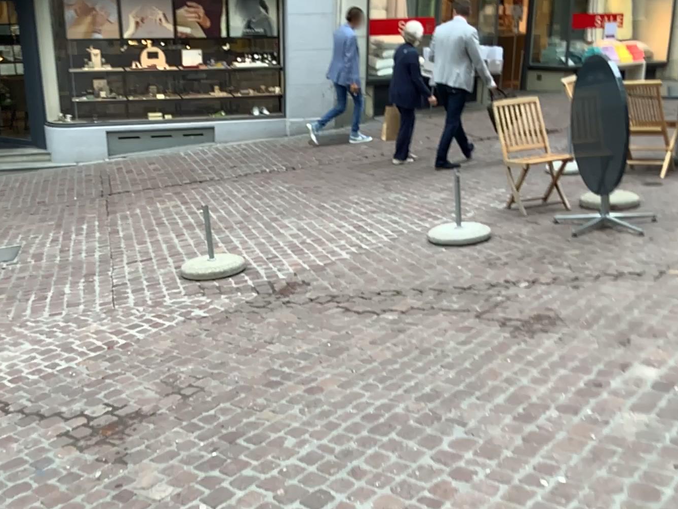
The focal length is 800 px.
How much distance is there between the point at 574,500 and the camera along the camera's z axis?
2537mm

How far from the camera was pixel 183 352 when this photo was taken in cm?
413

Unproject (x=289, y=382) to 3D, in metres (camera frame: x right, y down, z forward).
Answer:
(-0.22, 0.58, 3.62)

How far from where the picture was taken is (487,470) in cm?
274

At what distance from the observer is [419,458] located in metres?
2.85

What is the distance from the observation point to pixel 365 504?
260cm

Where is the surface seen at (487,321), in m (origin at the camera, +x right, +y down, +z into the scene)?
(0.76, 0.35, 4.15)

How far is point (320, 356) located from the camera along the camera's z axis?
12.8ft

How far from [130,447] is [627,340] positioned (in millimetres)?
2271

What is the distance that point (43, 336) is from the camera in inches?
180

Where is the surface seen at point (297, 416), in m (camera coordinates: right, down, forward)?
(-0.17, 0.66, 3.26)

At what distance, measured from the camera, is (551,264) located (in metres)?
5.00

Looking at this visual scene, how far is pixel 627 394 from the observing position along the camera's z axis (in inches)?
127
